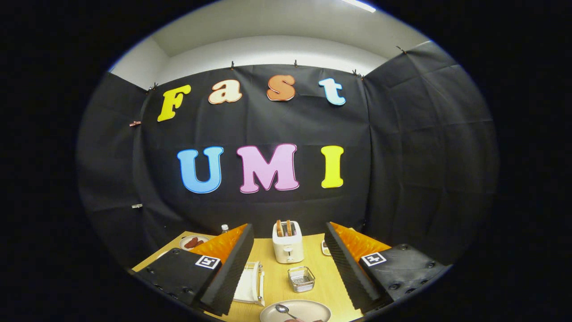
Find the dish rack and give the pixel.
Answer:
(250, 282)

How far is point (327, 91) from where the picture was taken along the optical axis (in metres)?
0.922

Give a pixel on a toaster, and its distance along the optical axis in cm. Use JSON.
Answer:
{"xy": [287, 242], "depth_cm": 49.6}

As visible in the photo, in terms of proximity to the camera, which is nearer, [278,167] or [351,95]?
[278,167]

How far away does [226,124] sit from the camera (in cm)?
79.4

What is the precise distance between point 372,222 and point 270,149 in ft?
3.157

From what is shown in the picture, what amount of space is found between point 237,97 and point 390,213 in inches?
53.58

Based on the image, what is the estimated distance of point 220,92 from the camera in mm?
787

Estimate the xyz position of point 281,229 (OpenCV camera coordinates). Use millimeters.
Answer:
(-36, 309, 577)

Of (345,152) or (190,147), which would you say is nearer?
(190,147)

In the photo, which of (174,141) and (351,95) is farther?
(351,95)

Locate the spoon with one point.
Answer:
(286, 311)

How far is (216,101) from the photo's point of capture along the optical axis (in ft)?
2.573

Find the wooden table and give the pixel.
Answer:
[319, 286]

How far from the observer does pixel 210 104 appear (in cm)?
77.1

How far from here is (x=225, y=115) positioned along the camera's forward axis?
2.596 feet

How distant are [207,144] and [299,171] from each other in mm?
590

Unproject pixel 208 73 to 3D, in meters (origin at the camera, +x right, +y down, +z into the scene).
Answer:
(-0.624, -0.820, 0.758)

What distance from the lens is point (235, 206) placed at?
796 millimetres

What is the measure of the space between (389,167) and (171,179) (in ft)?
4.787

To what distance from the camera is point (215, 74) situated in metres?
0.771

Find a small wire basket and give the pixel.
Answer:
[300,279]

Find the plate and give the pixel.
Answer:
[308, 309]
